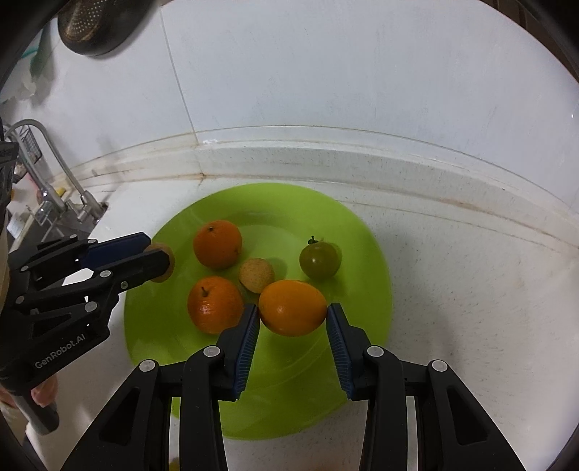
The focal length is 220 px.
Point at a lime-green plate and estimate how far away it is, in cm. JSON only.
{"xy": [292, 390], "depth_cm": 11.8}
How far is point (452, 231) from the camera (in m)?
0.19
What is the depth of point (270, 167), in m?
0.25
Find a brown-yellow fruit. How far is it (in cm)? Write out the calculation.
Pixel: (256, 272)
Edge pixels: (243, 285), (269, 262)
Size in pixels = sqrt((269 - 243)**2 + (285 - 262)**2) = 35 px
Real size ~ 2.5 cm
Distance from the camera = focal length * real size / size in pixels = 220 * 2.5 / 35 = 15.7 cm
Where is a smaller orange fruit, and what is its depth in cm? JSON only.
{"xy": [214, 301], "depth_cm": 13.1}
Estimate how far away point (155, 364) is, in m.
0.06
